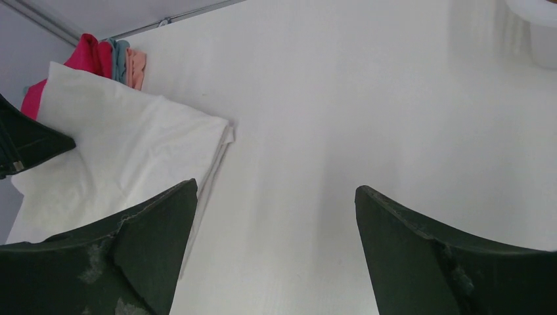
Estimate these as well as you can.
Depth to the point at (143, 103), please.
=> It's roughly 41.5 cm from the lens.
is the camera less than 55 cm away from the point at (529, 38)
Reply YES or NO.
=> YES.
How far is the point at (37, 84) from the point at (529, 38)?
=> About 78.8 cm, straight-line.
